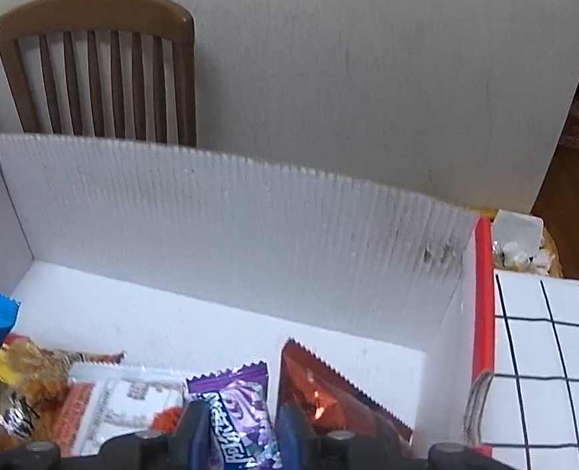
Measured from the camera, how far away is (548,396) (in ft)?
0.883

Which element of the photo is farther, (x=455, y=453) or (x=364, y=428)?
(x=364, y=428)

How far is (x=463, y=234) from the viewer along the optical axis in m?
0.225

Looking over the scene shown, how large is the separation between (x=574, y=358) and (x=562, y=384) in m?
0.026

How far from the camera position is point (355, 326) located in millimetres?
288

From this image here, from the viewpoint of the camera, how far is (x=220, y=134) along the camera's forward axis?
1.053 m

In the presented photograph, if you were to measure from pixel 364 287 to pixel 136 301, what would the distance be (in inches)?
5.62

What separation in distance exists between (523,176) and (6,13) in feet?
3.881

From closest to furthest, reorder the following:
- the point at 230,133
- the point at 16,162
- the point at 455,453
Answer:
1. the point at 455,453
2. the point at 16,162
3. the point at 230,133

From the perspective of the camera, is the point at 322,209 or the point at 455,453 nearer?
the point at 455,453

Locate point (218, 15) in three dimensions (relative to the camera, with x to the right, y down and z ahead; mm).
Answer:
(-125, -420, 876)

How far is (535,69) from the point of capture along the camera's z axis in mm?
909

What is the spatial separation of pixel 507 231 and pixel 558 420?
865mm

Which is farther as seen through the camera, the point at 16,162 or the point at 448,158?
the point at 448,158

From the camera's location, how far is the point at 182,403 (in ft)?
0.614

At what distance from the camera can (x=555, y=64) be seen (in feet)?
2.935

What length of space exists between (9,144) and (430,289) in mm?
252

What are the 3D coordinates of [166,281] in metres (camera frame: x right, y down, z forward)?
(-0.077, 0.029, 0.304)

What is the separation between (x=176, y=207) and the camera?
263mm

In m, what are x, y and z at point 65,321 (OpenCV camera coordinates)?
(-0.142, 0.053, 0.289)

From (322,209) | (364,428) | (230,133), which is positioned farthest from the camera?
(230,133)

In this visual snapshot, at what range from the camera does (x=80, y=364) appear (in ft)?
0.722

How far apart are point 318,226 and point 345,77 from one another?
0.780 meters
